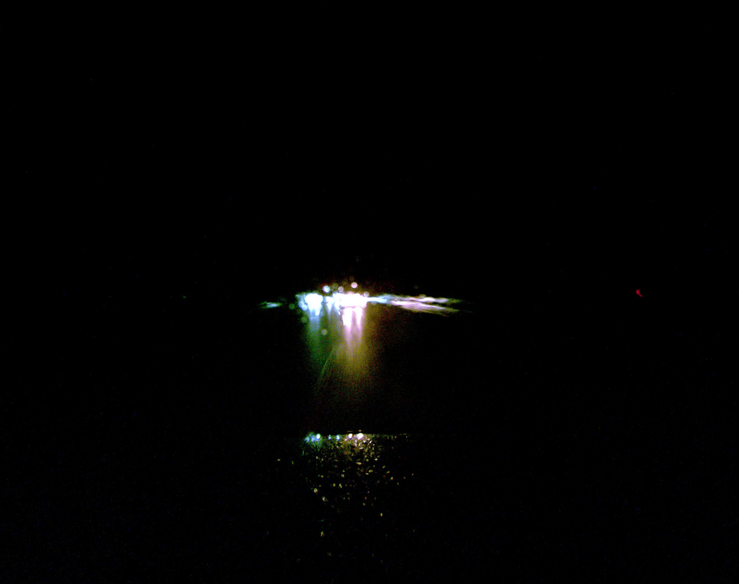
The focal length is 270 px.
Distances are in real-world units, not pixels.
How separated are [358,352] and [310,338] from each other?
3.56m

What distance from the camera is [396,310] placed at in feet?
72.0

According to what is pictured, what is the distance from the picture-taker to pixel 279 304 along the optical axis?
3628 cm

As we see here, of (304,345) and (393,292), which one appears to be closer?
(304,345)

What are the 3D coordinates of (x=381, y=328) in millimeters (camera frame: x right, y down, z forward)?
(547, 1692, 12210)

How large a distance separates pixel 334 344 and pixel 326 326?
523cm

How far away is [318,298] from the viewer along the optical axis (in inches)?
2240

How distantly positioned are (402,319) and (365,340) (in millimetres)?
6722

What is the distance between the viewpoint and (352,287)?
239 feet

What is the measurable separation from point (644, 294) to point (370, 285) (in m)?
60.4

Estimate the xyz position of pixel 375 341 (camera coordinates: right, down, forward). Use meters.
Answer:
(0.22, 1.72, 9.35)

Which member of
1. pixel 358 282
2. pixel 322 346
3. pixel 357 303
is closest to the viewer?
pixel 322 346

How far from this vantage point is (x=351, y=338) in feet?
33.2

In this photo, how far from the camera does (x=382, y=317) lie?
17324mm

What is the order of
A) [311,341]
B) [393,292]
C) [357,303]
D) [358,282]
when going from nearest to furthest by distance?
1. [311,341]
2. [357,303]
3. [393,292]
4. [358,282]

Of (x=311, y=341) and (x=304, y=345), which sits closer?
(x=304, y=345)

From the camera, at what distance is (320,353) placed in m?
7.76

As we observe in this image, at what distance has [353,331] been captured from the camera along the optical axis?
12129 millimetres

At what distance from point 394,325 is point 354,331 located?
2.33 m

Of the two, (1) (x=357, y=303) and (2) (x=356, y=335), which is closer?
(2) (x=356, y=335)

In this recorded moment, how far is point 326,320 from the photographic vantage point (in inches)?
676

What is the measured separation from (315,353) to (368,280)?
208ft

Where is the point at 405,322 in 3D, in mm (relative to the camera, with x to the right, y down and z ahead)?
(1895, 1620, 14105)
